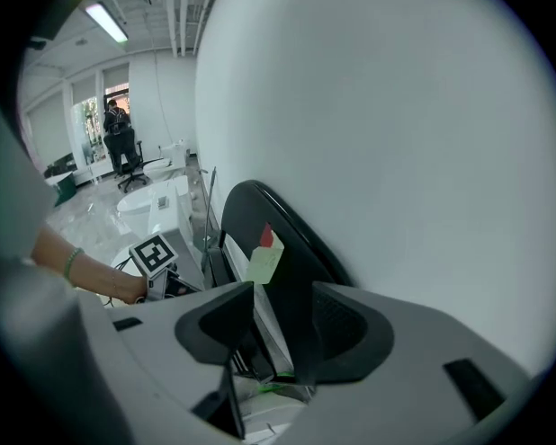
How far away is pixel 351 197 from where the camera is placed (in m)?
0.114

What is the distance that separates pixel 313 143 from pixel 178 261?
0.663 m

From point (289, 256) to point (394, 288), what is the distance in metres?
0.124

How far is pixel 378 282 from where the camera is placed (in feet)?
0.353

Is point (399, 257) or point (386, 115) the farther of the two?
point (399, 257)

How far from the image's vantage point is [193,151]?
3082 millimetres

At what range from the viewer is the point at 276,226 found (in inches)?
7.51

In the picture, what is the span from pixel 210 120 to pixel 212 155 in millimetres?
218

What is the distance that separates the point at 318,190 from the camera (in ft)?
0.484

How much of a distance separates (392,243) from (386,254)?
1.3 cm

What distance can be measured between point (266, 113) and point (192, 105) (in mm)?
4054

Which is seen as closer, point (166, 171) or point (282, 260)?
point (282, 260)

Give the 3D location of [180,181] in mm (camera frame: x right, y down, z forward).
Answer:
(-938, -389, 1109)

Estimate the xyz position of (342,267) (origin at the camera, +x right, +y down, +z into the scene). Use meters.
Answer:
(0.070, 0.050, 0.137)

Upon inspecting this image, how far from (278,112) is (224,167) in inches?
17.38

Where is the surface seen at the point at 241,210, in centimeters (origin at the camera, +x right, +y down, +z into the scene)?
(-7.9, -2.5, 28.7)

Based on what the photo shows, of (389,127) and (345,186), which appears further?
(345,186)

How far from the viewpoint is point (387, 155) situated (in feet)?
0.252

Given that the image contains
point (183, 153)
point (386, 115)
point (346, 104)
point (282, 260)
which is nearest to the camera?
point (386, 115)

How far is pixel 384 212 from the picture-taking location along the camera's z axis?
0.301ft

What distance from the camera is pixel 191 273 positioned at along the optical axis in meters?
0.607

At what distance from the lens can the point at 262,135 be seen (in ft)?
0.717

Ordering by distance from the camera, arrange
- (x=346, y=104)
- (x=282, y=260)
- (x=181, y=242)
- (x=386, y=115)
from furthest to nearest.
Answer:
(x=181, y=242) > (x=282, y=260) > (x=346, y=104) > (x=386, y=115)
